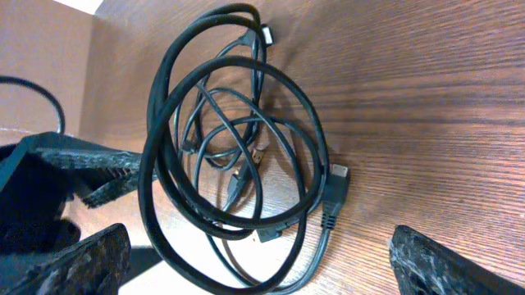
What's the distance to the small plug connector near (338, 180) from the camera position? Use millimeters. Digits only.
183
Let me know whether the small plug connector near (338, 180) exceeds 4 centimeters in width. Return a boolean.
False
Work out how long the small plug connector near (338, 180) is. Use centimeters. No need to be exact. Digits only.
4
